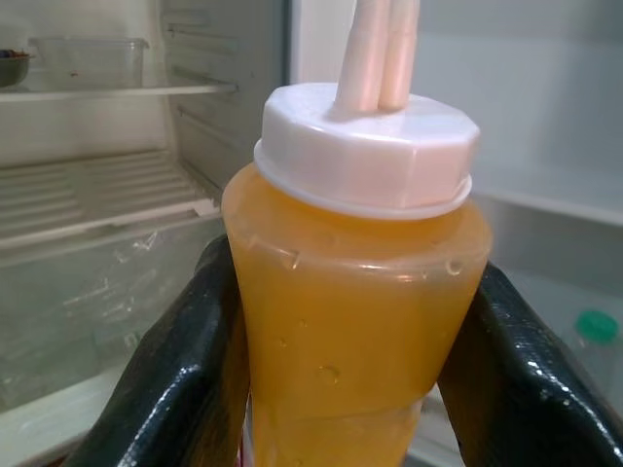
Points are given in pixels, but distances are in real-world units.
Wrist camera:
I'm wondering how far pixel x=319, y=222 is from pixel x=266, y=444.
Answer:
6 cm
Pixel x=319, y=222 further away than pixel x=539, y=75? (yes/no)
Answer:
no
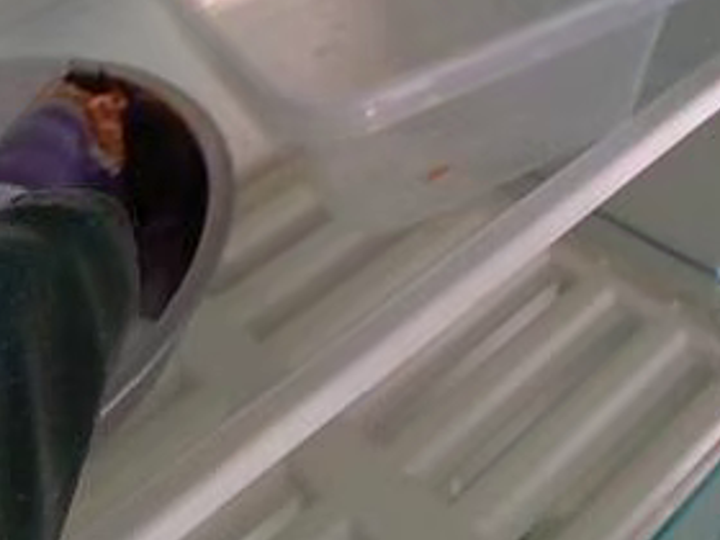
I'm wondering how far pixel x=114, y=178 is from pixel x=621, y=132.
Answer:
12 cm
Pixel x=528, y=461 further away than pixel x=114, y=178? (yes/no)
Answer:
yes
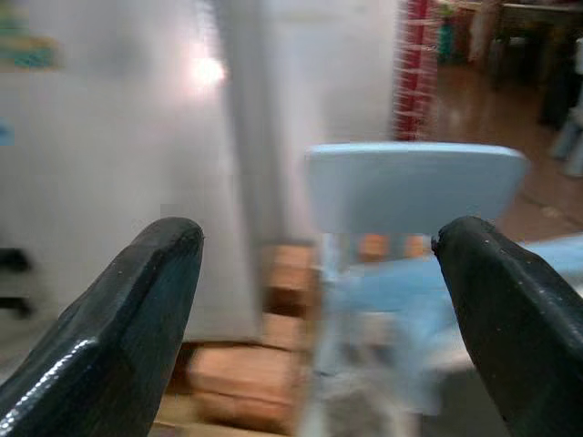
I'm wondering how far pixel x=221, y=400 is from pixel x=199, y=245.
Answer:
84 cm
Pixel x=298, y=290 further away than pixel x=221, y=400? (yes/no)
Answer:
yes
